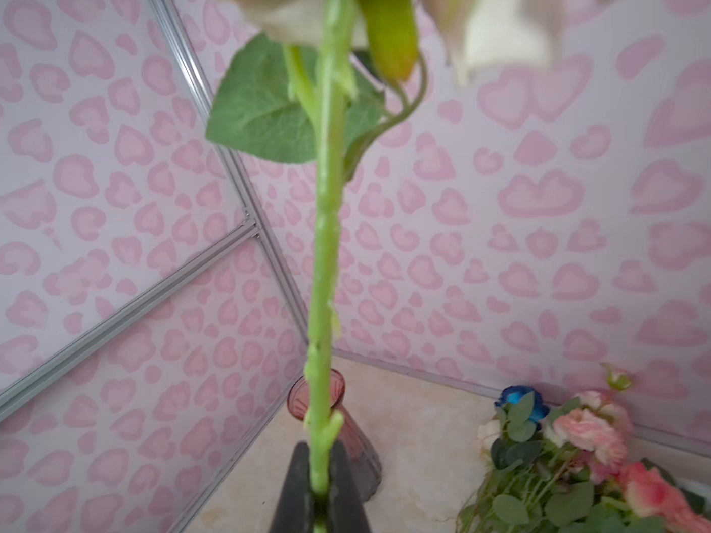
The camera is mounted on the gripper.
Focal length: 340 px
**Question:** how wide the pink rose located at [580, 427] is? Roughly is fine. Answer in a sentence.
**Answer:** I'd say 5 centimeters.

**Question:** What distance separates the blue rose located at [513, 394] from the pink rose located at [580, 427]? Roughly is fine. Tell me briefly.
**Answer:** Estimated: 11 centimeters.

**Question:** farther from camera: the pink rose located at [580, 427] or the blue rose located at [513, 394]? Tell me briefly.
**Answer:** The blue rose.

